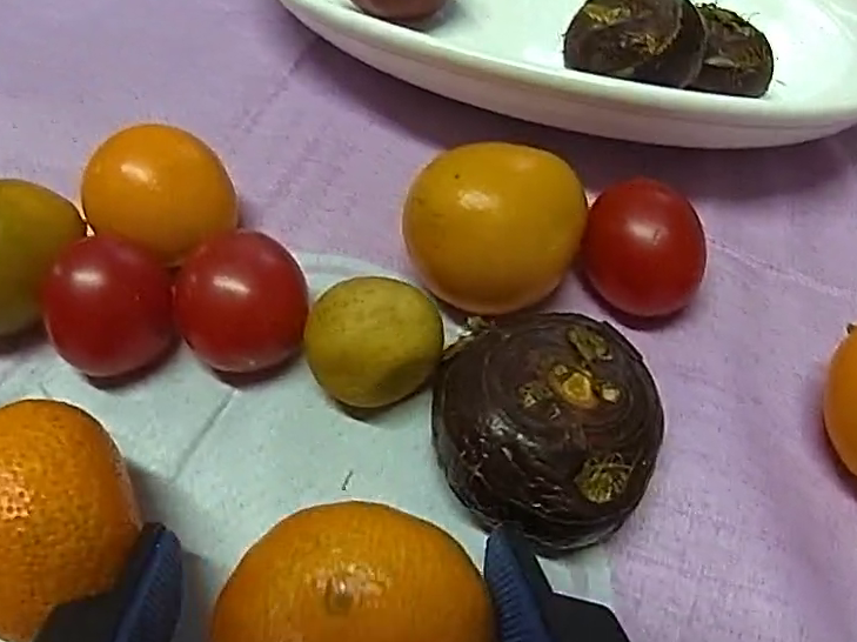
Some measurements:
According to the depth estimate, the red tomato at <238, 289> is 0.144 m from the camera.
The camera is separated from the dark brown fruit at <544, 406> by 0.121 m.
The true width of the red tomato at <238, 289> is 0.028 m.
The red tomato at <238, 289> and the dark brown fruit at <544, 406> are 0.064 m apart.
